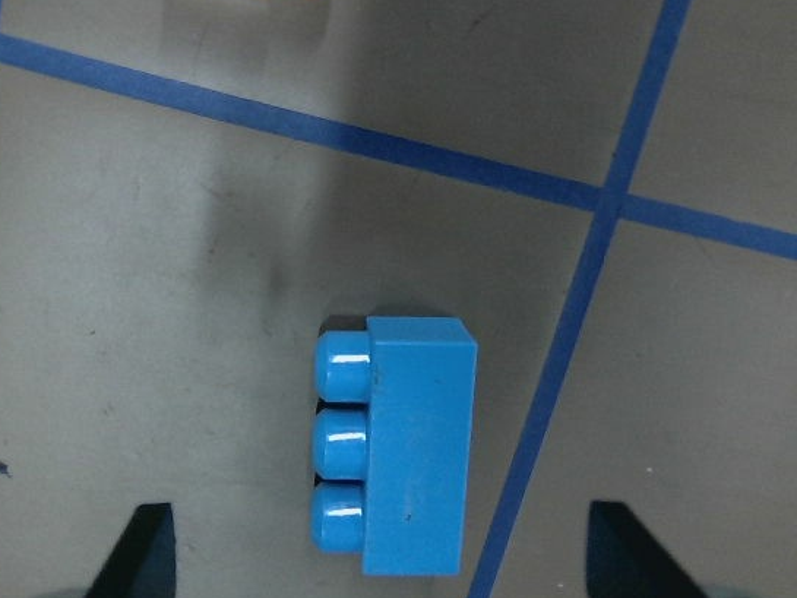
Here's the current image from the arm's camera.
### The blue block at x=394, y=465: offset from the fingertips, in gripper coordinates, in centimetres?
Move the gripper 0.9 cm right, 2.4 cm down and 8.6 cm forward.

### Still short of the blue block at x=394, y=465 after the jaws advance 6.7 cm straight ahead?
Yes.

